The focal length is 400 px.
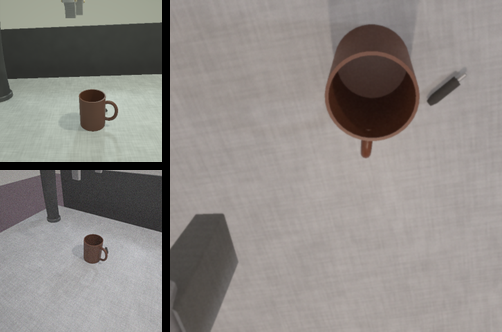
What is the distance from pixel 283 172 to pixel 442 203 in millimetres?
200

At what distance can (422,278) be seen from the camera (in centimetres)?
56.7

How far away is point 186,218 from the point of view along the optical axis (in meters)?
0.54

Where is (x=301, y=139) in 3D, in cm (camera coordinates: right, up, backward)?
(-3.9, 2.9, -46.7)

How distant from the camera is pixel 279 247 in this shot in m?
0.55

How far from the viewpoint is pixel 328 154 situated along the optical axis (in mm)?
474

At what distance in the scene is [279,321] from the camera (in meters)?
0.63

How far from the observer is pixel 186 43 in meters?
0.42

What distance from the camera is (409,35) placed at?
0.40 metres

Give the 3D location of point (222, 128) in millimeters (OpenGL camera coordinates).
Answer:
(-125, 41, -468)

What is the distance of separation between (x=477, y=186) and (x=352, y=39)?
0.799 ft

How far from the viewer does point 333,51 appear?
412 mm

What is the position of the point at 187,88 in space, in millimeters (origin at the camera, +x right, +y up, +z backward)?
(-155, 82, -446)

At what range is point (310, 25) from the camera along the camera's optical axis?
1.315 feet
